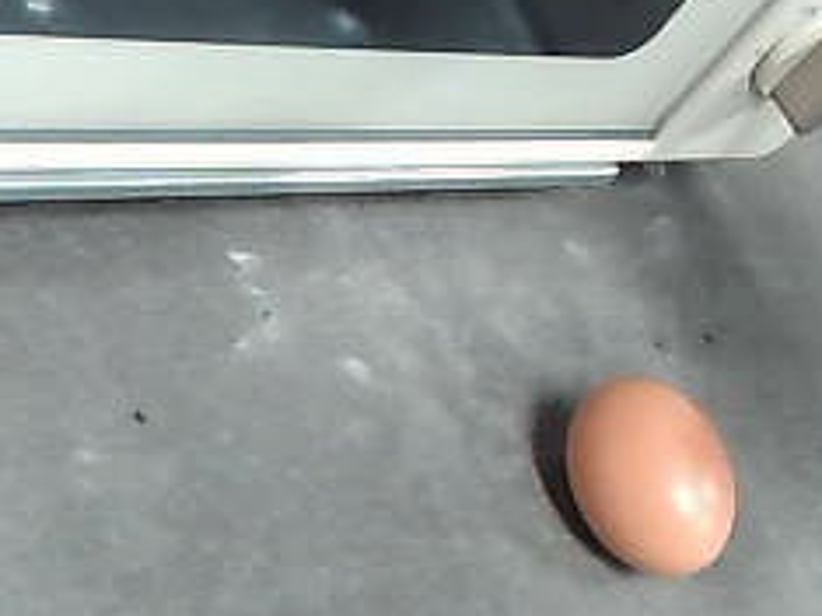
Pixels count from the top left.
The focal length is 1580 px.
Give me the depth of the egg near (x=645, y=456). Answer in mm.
446 millimeters
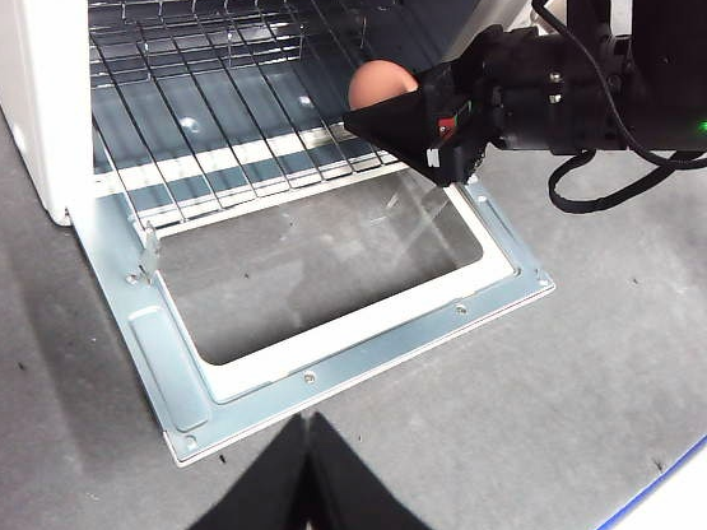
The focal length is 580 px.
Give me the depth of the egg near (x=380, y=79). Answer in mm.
379 millimeters
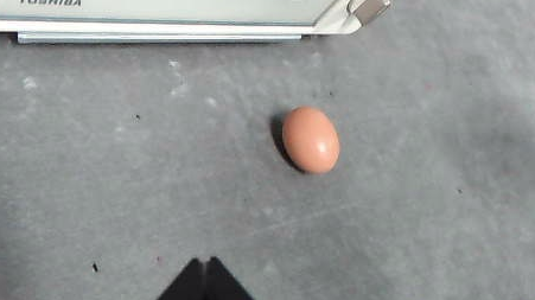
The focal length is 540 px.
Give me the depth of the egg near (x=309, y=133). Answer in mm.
446 millimeters
